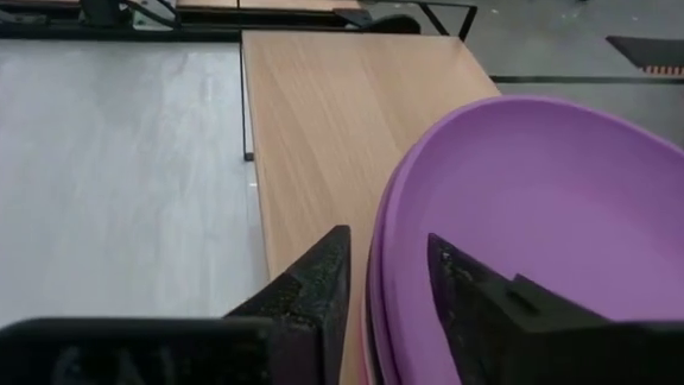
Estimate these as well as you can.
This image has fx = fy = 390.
fingertip move to the wooden board at (350, 92) (L/R, U/D, F/B) (centimeters; use signs: + is left and down and forward) = (+0.7, -1.4, +17.7)
TCP to the purple plate at (577, 202) along tool axis (centimeters) = 6.5
the purple plate at (577, 202) side-to-side offset from the gripper axis (centimeters; positive means left) = -9.7
